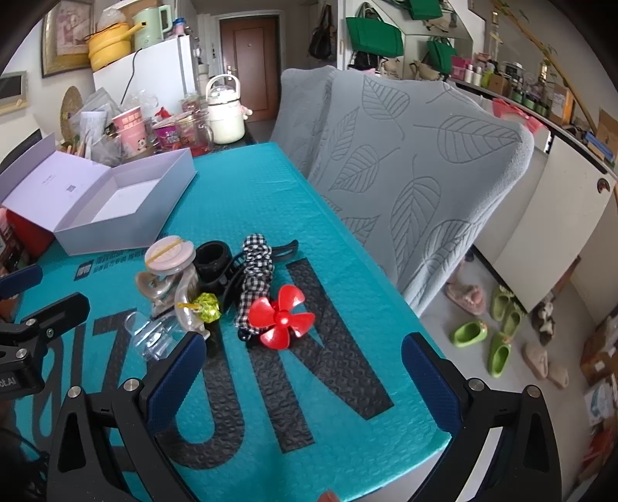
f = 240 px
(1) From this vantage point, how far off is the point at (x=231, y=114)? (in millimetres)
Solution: Relative to the camera, the point at (x=231, y=114) sits at a depth of 501 mm.
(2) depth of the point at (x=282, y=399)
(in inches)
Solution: The point at (x=282, y=399) appears at a camera distance of 6.3 in.
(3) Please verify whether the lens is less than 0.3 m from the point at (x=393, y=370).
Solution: yes
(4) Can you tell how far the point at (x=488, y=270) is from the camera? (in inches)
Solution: The estimated depth of the point at (x=488, y=270) from the camera is 47.3 in.
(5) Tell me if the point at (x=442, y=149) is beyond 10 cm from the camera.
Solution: yes
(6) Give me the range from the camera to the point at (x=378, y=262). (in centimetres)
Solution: The depth of the point at (x=378, y=262) is 39.8 cm.
